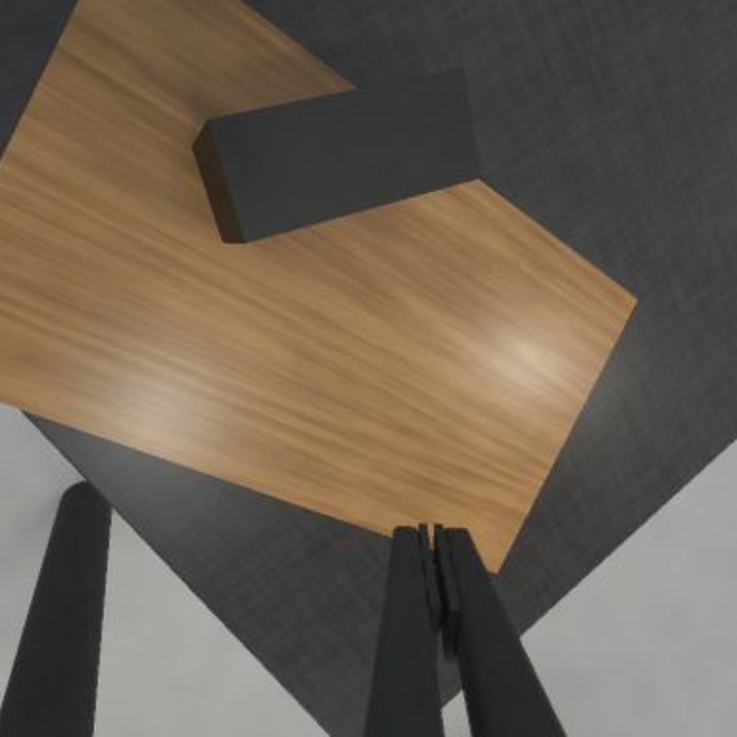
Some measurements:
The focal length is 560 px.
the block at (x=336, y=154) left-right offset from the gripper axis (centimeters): left 2.4
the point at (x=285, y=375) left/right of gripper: left
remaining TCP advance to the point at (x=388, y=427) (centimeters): 22.7
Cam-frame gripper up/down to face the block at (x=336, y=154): up
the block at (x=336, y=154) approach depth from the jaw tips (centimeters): 15.8
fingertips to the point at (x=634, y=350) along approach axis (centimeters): 30.3
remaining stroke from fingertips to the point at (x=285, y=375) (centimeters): 20.5
